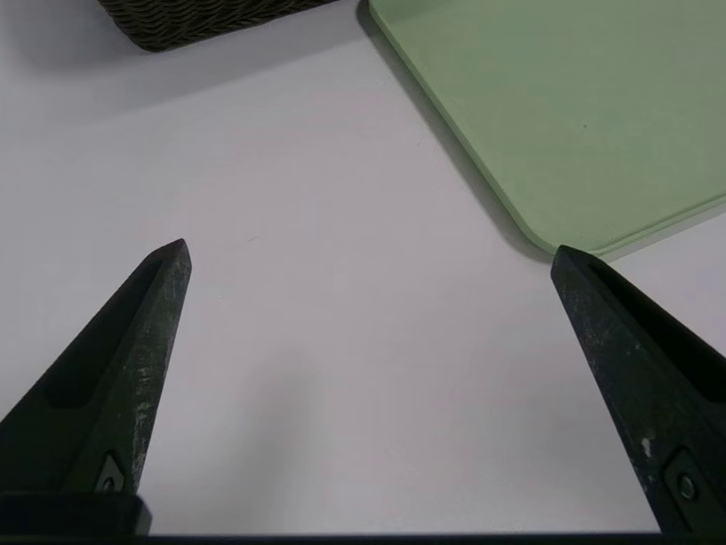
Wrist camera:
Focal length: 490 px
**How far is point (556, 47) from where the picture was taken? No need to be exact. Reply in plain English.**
I'd estimate 36 cm.

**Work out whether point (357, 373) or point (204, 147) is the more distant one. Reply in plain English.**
Point (204, 147) is the farther one.

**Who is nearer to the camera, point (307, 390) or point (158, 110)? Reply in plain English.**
The nearer one is point (307, 390).

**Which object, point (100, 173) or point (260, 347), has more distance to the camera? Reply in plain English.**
It's point (100, 173).

